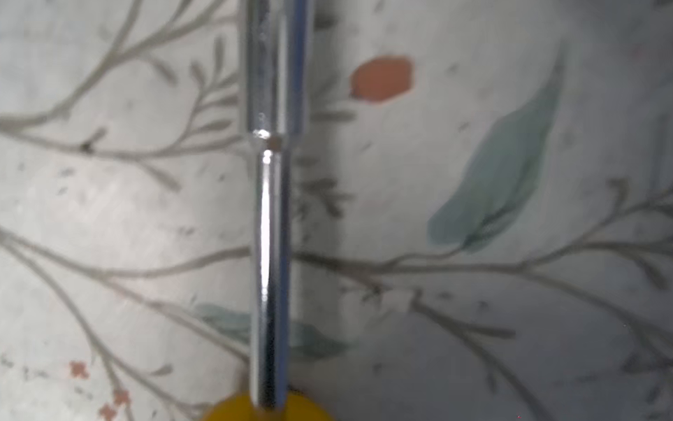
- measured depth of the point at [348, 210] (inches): 3.1
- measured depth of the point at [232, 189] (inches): 3.0
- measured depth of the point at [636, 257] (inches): 3.3
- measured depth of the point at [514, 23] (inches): 2.9
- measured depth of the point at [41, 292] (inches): 3.2
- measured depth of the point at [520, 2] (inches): 2.9
